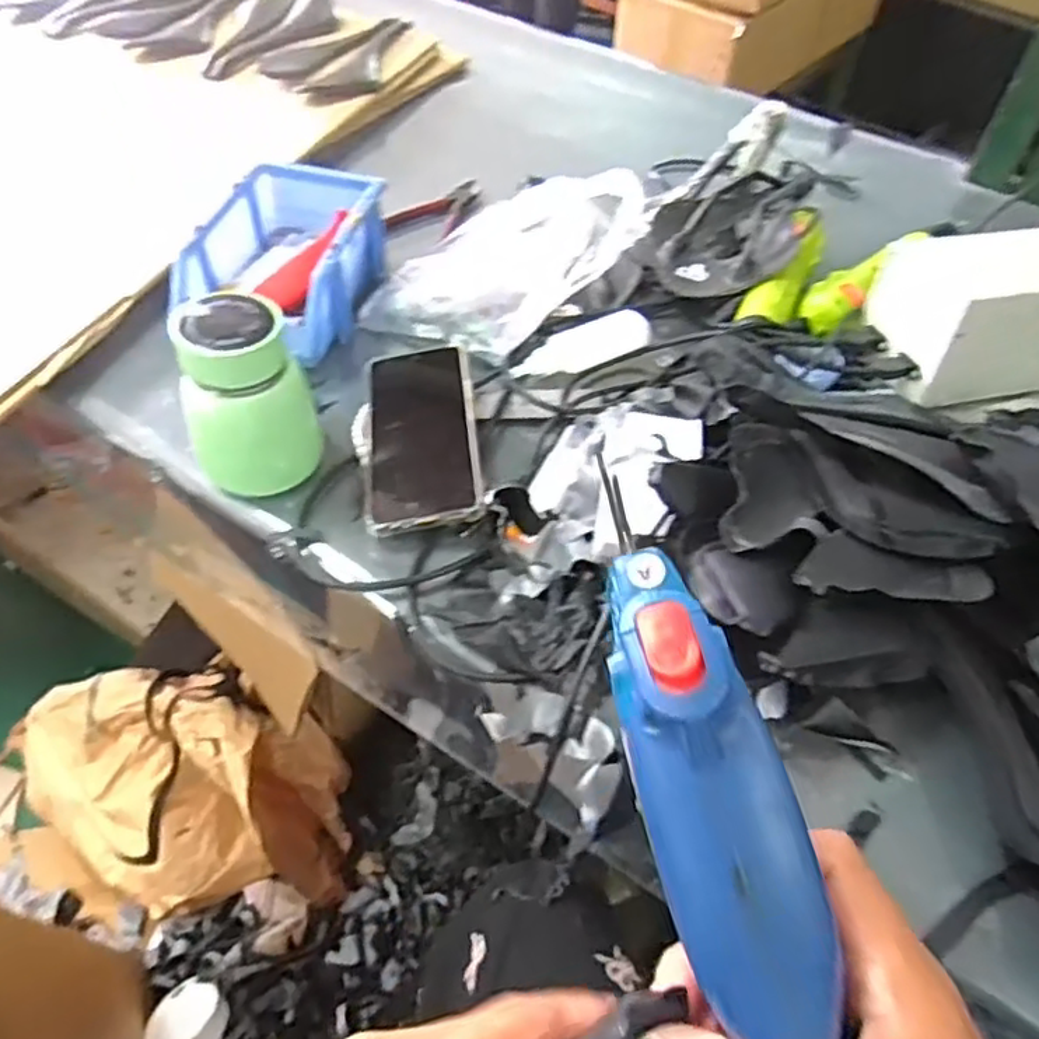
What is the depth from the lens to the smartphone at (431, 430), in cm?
55.7
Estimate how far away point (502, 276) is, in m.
0.581
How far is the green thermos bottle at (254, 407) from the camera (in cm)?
51.5
